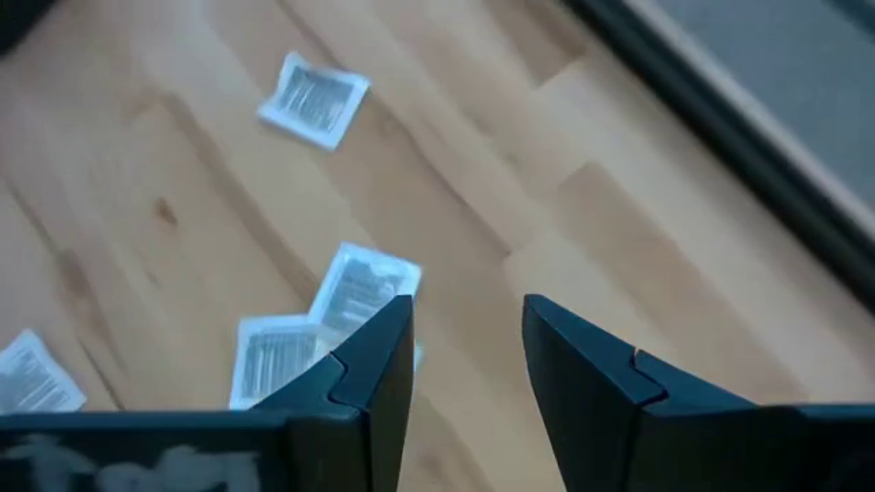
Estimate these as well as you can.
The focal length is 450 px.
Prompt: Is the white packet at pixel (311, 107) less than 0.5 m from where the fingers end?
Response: yes

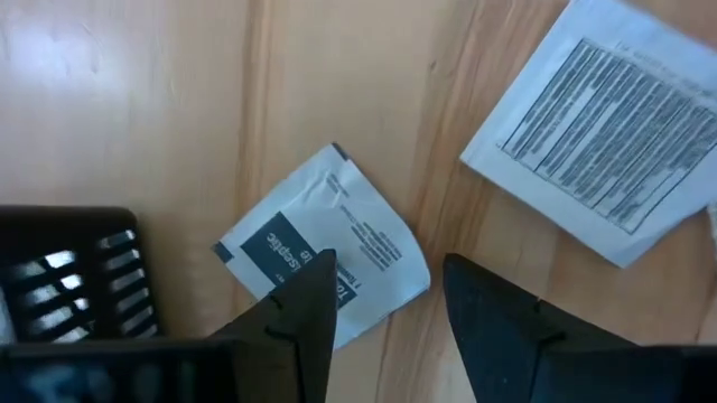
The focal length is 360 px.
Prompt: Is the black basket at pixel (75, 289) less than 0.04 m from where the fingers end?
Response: no

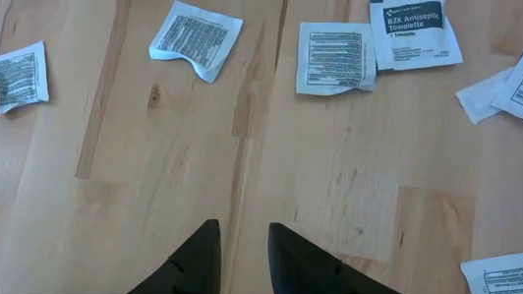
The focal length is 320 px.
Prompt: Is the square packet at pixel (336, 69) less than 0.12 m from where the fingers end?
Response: no

